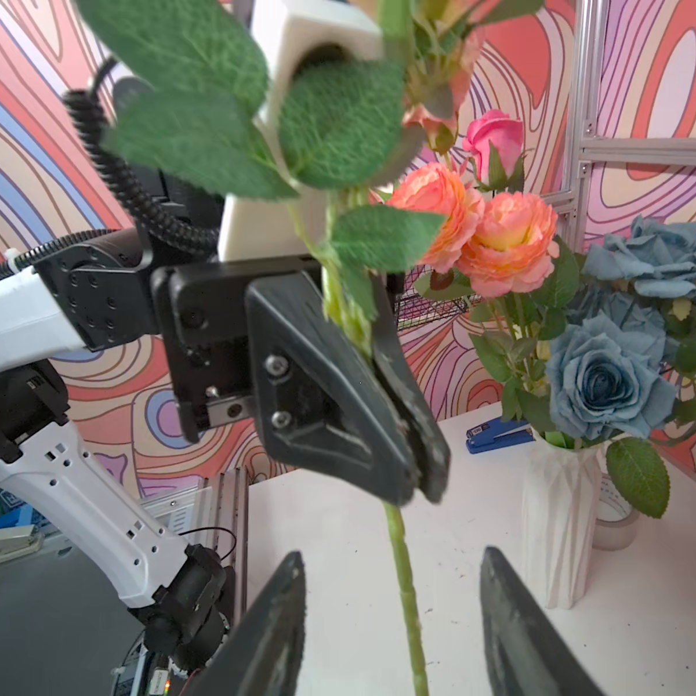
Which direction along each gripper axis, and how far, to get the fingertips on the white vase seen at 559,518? 180 mm right, 264 mm down, 247 mm forward
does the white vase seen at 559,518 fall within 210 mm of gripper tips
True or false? false
